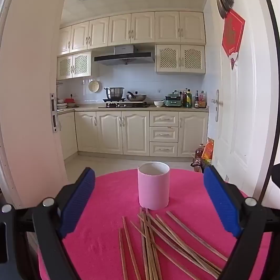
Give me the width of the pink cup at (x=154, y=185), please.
3.0 inches
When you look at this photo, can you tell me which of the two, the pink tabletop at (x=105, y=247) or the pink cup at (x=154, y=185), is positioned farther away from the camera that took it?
the pink cup
